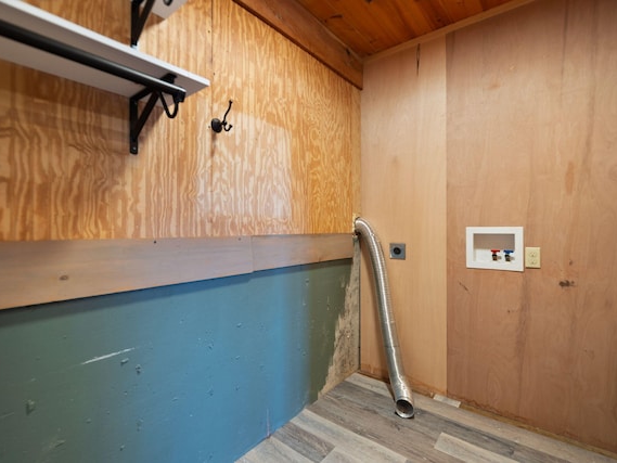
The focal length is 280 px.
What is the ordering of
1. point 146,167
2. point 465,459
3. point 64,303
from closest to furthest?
point 64,303 → point 146,167 → point 465,459

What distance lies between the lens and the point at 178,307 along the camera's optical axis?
3.52ft

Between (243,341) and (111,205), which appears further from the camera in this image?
(243,341)

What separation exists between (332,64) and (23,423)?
2059mm

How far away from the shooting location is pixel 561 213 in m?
1.41

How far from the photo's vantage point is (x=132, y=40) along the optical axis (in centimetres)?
93

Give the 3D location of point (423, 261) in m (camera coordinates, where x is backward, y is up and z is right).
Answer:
(-1.80, -0.19, 0.73)

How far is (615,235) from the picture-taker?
130cm

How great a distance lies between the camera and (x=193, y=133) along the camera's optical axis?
1106 mm

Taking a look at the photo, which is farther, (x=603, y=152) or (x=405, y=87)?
(x=405, y=87)

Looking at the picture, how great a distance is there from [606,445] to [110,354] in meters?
2.15

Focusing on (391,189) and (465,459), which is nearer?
(465,459)

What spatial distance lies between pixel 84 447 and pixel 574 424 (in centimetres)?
206

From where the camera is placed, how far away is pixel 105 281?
0.88 m

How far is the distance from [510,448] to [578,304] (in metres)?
0.76

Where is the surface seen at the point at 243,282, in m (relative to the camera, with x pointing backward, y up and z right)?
(-1.29, -0.23, -0.29)

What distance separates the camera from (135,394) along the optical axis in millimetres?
964

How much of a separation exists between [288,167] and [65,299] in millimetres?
1057

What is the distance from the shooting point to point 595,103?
1.34m

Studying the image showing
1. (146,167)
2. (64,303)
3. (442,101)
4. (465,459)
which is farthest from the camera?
(442,101)

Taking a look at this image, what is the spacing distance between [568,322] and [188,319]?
5.84 ft

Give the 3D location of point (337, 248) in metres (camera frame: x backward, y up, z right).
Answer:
(-1.82, -0.11, 0.19)

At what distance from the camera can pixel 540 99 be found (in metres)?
1.46
